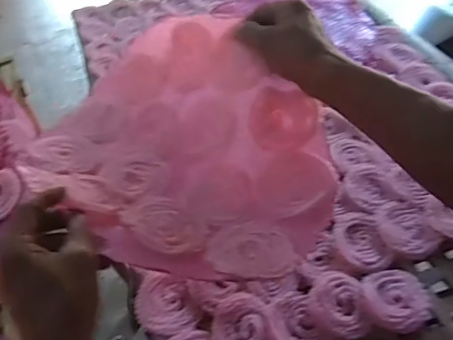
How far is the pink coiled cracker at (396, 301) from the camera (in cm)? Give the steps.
Edges: (362, 302), (431, 302)
Actual size ≈ 8.1 cm
Size in the image = 431 - 362 = 69 px
Focal length ≈ 460 px
Distance from the camera = focal length · actual size / size in the image = 460 · 8.1 / 69 = 54.0 cm
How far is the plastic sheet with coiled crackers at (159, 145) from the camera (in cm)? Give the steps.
Edges: (102, 76), (292, 268)
Actual size ≈ 27.4 cm
Size in the image = √((292 - 102)² + (268 - 76)²) = 270 px
Distance from the camera = focal length · actual size / size in the image = 460 · 27.4 / 270 = 46.7 cm
